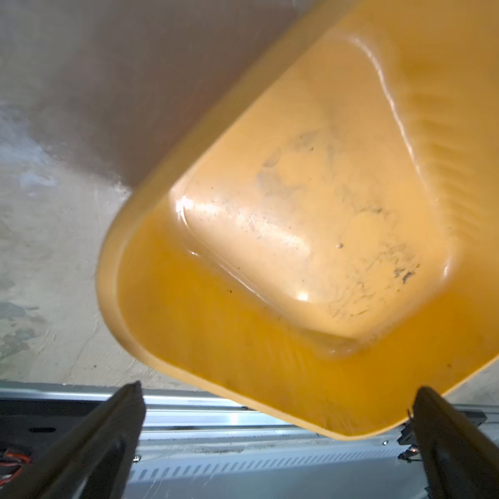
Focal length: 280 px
1. Tell me whether the jaws would still fall short of the yellow tub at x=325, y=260 once pushed 4 centimetres along their axis. True or false?
true
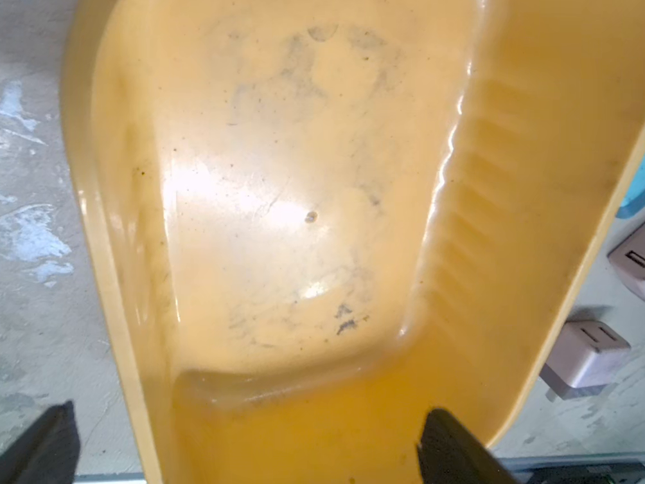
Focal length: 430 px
2. Tell me whether the jaws would still fall short of the yellow tub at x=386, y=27 once pushed 6.6 centimetres along their axis. True or false?
true
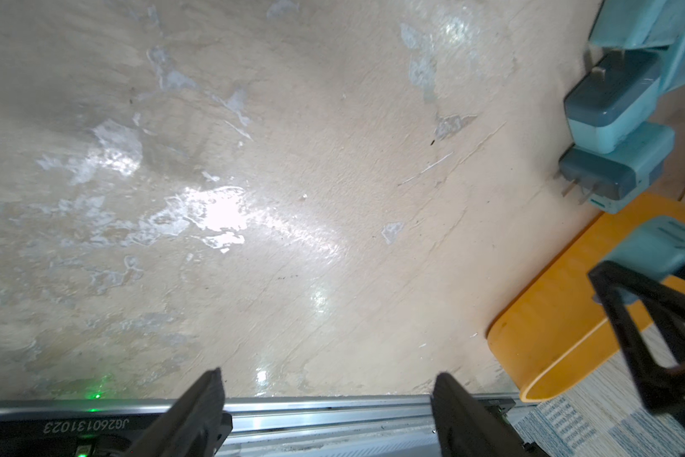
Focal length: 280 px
3. Tell me whether the jaws would still fall short of the yellow tub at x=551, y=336 once pushed 8 centimetres along their axis. True or false?
true
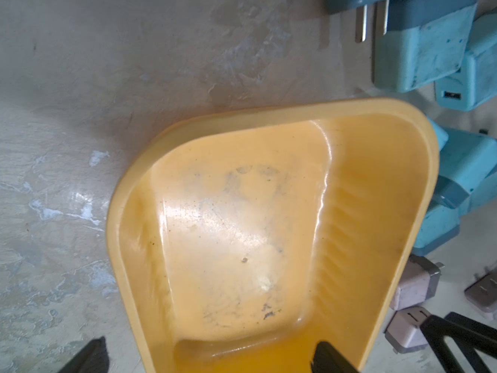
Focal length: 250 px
4. Tell me whether the jaws would still fall short of the yellow tub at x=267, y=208 once pushed 5 centimetres along their axis. True or false?
true
